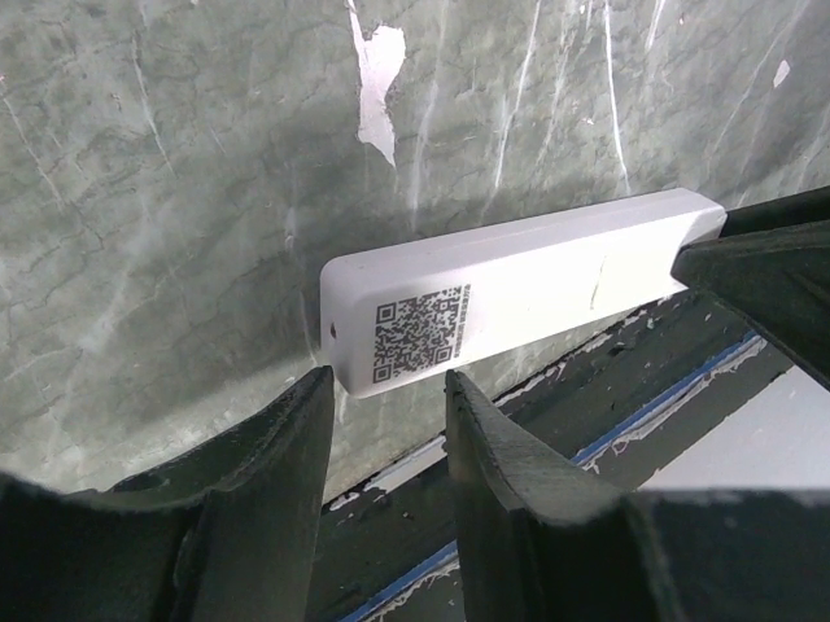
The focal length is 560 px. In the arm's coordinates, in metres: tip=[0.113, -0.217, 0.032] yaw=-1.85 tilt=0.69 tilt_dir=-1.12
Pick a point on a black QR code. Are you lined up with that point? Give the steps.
Black QR code: pixel (418, 323)
Going straight down, the gripper lands at: (387, 379)
Offset right in the image ≈ 0.009 m
Offset up in the image ≈ 0.015 m
Image right, in the arm's axes = (cos(yaw), sin(yaw)) = (cos(-1.85), sin(-1.85)) = (-0.276, -0.961)
Image up, in the arm's axes = (-sin(yaw), cos(yaw)) = (0.961, -0.276)
Move = offset right × image right + offset up × image up = 0.009 × (-0.276, -0.961) + 0.015 × (0.961, -0.276) = (0.012, -0.013) m
Target = tip + move = (0.113, -0.217) + (0.012, -0.013) = (0.125, -0.230) m
Length of the move = √(0.012² + (-0.013)²) = 0.018 m
Lined up (within 0.02 m)? 0.018 < 0.02, so yes
